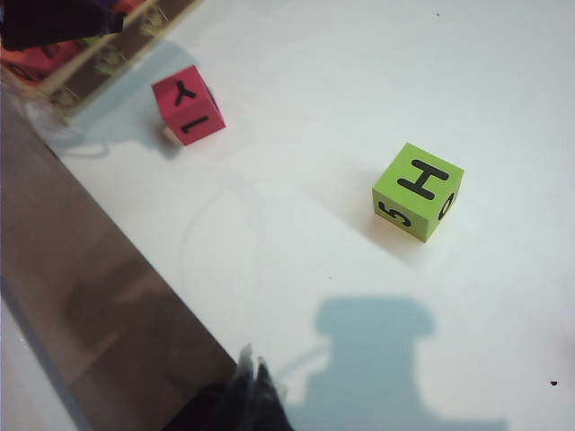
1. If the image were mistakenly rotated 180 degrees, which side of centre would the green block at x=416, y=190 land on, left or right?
left
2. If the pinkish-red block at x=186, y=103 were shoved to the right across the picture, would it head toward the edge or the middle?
the middle
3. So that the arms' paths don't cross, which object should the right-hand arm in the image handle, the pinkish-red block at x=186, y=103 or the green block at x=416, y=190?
the green block
